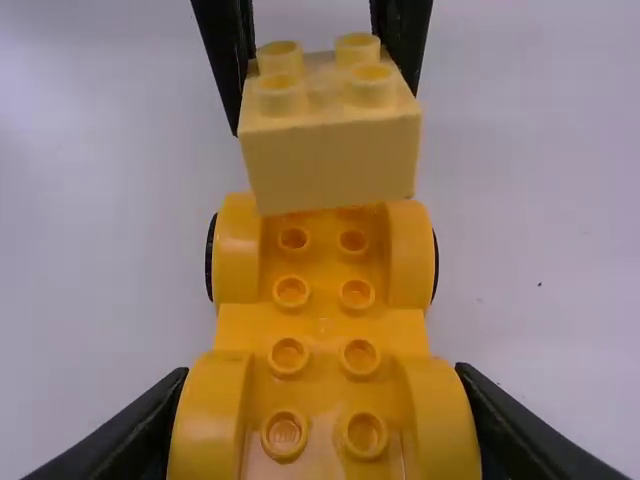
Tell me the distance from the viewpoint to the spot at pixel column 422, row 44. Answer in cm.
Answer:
8.4
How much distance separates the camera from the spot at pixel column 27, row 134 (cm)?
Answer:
16.5
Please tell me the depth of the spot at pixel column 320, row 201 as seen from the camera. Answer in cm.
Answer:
8.1
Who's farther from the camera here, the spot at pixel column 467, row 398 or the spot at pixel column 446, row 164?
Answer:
spot at pixel column 446, row 164
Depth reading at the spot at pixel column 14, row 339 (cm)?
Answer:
11.0
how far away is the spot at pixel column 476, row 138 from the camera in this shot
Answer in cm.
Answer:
17.7
